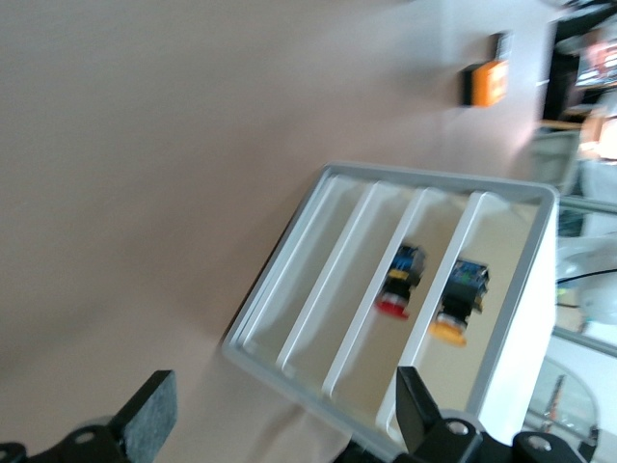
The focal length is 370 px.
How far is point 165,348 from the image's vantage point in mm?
402

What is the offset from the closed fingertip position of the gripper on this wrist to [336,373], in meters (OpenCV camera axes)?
(0.036, 0.077, 0.211)

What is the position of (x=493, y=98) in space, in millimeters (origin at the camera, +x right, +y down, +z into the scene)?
(383, -288, 781)

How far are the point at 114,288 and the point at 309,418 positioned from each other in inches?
17.94

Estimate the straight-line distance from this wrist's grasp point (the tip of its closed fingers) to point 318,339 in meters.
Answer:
0.258

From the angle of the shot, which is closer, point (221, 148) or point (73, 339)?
point (73, 339)

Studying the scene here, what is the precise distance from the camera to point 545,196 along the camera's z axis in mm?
355

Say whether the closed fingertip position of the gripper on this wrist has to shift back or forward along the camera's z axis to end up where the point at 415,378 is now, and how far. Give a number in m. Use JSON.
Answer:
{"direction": "back", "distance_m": 0.027}

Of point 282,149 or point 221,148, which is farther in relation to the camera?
point 282,149

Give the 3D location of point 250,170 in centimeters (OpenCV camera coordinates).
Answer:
(-7.1, -7.5, 43.1)

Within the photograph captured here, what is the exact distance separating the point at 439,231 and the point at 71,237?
361mm

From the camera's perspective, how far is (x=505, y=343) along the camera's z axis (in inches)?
12.46

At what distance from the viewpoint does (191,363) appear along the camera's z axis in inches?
17.09

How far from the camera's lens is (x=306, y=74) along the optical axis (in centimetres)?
45.9

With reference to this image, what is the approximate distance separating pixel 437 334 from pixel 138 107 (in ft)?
1.128

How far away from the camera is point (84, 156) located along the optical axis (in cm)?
30.1

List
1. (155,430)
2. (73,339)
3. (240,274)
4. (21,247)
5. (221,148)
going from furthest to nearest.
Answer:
(240,274) → (221,148) → (73,339) → (21,247) → (155,430)

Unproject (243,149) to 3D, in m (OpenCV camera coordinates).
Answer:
(-0.076, -0.096, 0.417)

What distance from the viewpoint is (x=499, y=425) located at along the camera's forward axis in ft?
1.270

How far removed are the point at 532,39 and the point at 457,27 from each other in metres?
0.544

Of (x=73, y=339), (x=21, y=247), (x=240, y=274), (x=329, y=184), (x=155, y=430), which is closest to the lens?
(x=155, y=430)

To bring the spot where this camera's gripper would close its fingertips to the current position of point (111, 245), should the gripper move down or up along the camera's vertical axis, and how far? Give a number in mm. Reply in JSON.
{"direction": "up", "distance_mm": 53}

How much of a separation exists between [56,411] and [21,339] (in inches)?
3.21

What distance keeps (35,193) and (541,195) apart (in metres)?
0.439

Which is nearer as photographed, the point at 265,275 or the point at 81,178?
the point at 81,178

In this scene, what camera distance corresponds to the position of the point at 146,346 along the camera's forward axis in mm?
384

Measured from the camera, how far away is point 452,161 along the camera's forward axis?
0.863 meters
